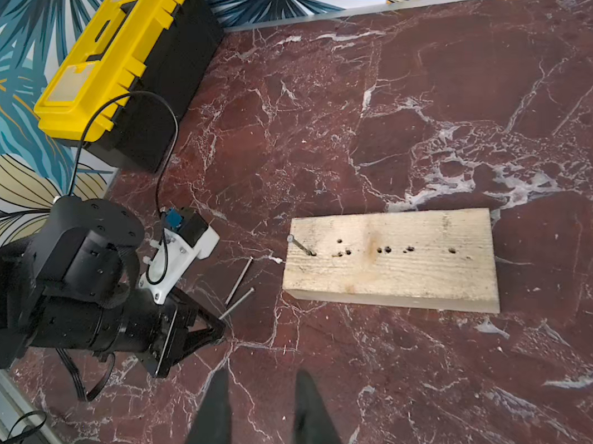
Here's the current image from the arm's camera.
Prompt: Along the viewing direction, how far away is the wooden block (inches)?
Response: 14.0

Prompt: how long is the wooden block actually, not in the image
Measure in inches.
Response: 7.9

